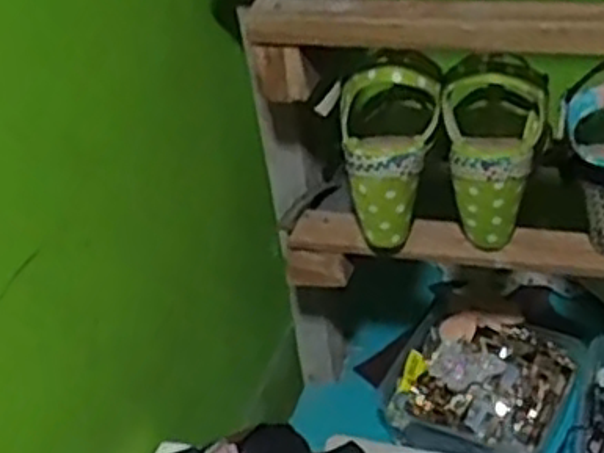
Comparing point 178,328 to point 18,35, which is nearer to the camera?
point 18,35

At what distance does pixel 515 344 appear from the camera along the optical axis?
908 mm

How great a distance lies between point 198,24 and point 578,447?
0.48 m

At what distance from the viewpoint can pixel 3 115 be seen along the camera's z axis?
1.782 feet

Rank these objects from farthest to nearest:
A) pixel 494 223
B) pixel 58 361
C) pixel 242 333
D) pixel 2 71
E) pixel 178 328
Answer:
pixel 242 333, pixel 178 328, pixel 494 223, pixel 58 361, pixel 2 71

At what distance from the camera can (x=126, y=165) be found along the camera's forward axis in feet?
2.27

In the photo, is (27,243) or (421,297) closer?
(27,243)

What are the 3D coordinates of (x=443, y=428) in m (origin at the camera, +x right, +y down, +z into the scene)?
(0.126, 0.181, 0.816)

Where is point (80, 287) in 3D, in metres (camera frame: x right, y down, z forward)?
(-0.148, 0.041, 0.631)

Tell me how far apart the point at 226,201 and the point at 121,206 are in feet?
0.61

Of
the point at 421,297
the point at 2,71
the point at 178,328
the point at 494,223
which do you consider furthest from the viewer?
the point at 421,297

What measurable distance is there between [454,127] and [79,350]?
0.33 meters

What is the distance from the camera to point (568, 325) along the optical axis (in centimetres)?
104.8

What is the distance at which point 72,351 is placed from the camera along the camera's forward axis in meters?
0.63

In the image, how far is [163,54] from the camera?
73.0 cm

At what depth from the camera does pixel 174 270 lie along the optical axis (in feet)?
2.55

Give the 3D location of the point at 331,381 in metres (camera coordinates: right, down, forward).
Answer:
(0.032, 0.167, 0.991)

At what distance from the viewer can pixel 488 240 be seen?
2.351 ft

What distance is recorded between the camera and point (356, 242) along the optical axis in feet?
2.51

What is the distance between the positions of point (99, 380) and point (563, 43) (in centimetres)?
40.2

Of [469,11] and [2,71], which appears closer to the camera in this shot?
[2,71]

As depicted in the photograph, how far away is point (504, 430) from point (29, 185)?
48.7 centimetres

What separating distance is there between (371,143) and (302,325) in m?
0.29
